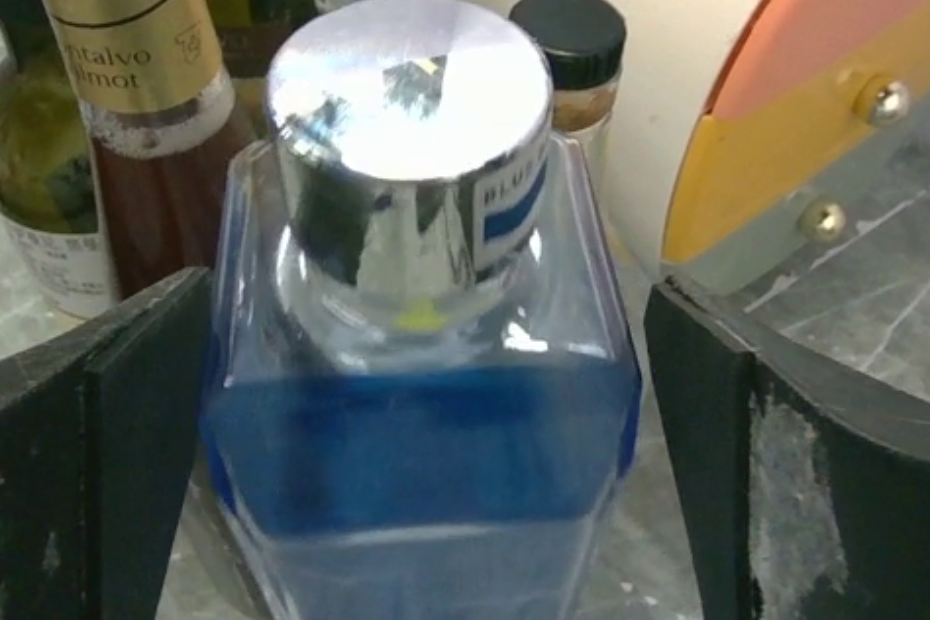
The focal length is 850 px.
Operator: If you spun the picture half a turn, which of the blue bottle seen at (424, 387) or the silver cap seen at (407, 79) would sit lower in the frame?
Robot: The silver cap.
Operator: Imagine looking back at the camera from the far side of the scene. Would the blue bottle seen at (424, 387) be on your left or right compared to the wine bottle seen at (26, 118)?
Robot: Left.
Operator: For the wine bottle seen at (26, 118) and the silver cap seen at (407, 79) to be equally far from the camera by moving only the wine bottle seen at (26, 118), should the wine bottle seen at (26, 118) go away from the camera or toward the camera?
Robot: Toward the camera.
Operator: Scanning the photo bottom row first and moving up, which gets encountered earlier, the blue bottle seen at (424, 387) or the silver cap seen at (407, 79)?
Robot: The blue bottle.
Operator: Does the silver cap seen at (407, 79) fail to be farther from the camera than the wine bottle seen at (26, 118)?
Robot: Yes.
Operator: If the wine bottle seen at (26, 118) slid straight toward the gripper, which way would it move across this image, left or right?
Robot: Right.
